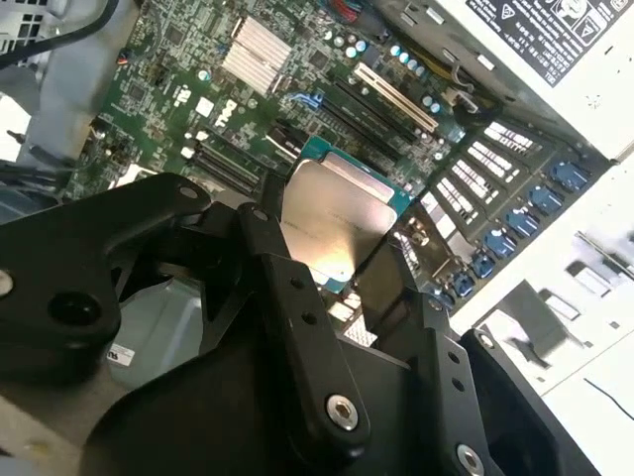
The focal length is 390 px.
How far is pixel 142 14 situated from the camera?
30.9 cm

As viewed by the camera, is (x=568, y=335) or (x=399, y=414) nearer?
(x=399, y=414)

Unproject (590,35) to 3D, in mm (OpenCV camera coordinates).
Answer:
(132, -97, 186)

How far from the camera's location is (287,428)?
63mm

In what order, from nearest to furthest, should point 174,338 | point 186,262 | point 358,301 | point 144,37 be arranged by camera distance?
point 186,262 → point 144,37 → point 174,338 → point 358,301

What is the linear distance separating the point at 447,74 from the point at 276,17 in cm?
14.4

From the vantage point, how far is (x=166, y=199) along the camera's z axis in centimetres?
9.7

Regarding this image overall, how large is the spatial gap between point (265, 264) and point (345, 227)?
0.060 metres

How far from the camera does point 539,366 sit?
529 mm

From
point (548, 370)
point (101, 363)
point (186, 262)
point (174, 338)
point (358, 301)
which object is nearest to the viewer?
point (101, 363)

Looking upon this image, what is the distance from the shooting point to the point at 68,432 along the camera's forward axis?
0.052 metres

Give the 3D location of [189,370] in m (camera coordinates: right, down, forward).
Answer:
(-0.022, 0.023, 0.067)

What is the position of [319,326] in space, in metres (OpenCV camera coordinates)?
(0.001, 0.018, 0.078)

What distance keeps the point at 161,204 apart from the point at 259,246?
0.025 meters

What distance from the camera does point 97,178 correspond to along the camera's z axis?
14.59 inches

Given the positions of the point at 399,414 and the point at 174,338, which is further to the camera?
the point at 174,338

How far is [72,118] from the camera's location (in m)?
0.358

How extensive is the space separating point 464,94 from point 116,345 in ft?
1.174

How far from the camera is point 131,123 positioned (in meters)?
0.348

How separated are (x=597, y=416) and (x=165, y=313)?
2.116ft

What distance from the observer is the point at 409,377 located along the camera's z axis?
89 mm

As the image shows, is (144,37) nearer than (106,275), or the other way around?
(106,275)

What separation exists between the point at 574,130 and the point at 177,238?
0.218 meters
